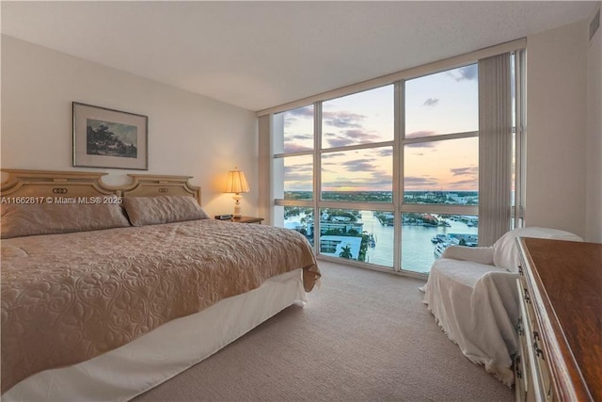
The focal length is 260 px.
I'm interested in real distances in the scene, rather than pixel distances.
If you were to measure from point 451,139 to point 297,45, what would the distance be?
6.60ft

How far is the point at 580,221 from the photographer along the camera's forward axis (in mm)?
2270

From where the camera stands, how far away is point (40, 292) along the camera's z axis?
1.09m

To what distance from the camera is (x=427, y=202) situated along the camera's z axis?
3188mm

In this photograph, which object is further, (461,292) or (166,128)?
(166,128)

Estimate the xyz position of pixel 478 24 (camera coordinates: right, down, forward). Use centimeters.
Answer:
(153, -153, 228)

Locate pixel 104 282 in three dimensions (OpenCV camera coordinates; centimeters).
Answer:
(-92, 38, 124)

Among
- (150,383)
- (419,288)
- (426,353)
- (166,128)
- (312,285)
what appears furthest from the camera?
(166,128)

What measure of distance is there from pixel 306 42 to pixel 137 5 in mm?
1407

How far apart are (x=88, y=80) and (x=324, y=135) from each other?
117 inches

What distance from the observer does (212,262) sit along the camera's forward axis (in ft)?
5.51

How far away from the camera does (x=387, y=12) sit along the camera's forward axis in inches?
83.3

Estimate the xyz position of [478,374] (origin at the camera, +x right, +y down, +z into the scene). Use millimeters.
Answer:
(1068, 1042, 1584)

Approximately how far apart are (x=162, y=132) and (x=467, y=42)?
367 cm

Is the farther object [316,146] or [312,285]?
[316,146]

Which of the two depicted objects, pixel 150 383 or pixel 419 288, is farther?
pixel 419 288

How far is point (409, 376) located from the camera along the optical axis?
5.16 ft

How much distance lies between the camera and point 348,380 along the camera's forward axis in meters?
1.54

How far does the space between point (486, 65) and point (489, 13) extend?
71 centimetres

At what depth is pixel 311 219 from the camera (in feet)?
14.1

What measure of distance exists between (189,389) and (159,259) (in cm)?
74

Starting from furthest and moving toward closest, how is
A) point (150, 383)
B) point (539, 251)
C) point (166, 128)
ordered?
point (166, 128) > point (150, 383) > point (539, 251)

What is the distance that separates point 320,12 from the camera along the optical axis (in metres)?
2.12
